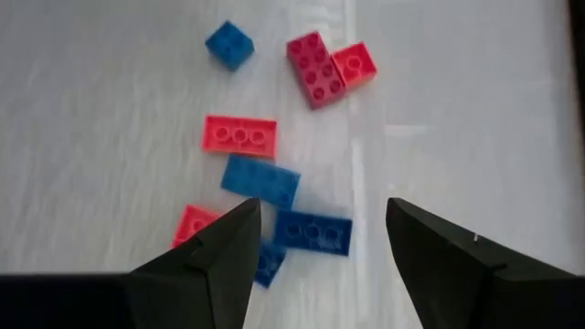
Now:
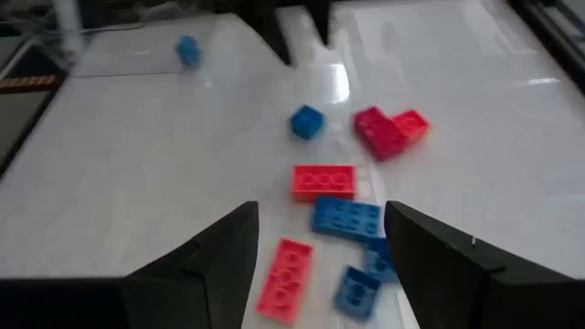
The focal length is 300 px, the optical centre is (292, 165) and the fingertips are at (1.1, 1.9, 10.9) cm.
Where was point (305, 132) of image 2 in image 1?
[227, 60]
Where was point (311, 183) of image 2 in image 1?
[225, 139]
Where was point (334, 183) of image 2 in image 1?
[252, 141]
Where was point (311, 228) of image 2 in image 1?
[222, 189]
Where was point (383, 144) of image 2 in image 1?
[318, 91]
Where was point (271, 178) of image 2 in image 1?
[182, 119]
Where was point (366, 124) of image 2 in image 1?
[301, 60]
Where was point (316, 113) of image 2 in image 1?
[241, 35]
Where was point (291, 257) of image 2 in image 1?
[197, 224]
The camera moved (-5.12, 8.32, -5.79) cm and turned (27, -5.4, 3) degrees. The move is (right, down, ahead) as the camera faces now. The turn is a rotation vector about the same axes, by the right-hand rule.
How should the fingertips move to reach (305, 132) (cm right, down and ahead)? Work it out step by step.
In image 1: (227, 60)
Lens distortion: small
With the camera's turn undone = (227, 60) rotated by (-27, 5.4, -3) degrees = (257, 209)
Parallax in y = 209 − 132 = 77 px
Pixels from centre = 209 − 165 = 44 px
Depth = (focal length × move down − pixels from centre × move ahead) ÷ parallax = (300 × 8.32 − 44 × (-5.79)) ÷ 77 = (2496 − (-254.76)) ÷ 77 = 2750.76 ÷ 77 = 35.7 cm
Right of the camera ≈ 1.6 cm
Down from the camera ≈ -4.1 cm
Offset = (right, down, depth) − fingertips = (1.6, -4.1, 35.7) − (1.1, 1.9, 10.9) = (0.5, -6.0, 24.8) cm
Between the fingers? no
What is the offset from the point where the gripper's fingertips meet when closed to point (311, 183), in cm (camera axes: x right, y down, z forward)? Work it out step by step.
In image 1: (225, 139)
Lens distortion: small
With the camera's turn undone = (225, 139) rotated by (-27, 5.4, -3) degrees = (253, 289)
Parallax in y = 289 − 183 = 106 px
Pixels from centre = 289 − 165 = 124 px
Depth = (focal length × move down − pixels from centre × move ahead) ÷ parallax = (300 × 8.32 − 124 × (-5.79)) ÷ 106 = (2496 − (-717.96)) ÷ 106 = 3213.96 ÷ 106 = 30.3 cm
Right of the camera = (x − centre x) × depth ÷ focal length = (311 − 292) × 30.3 ÷ 300 = 1.9 cm
Down from the camera = (y − centre y) × depth ÷ focal length = (183 − 165) × 30.3 ÷ 300 = 1.8 cm
Offset = (right, down, depth) − fingertips = (1.9, 1.8, 30.3) − (1.1, 1.9, 10.9) = (0.8, -0.1, 19.4) cm
Between the fingers? no
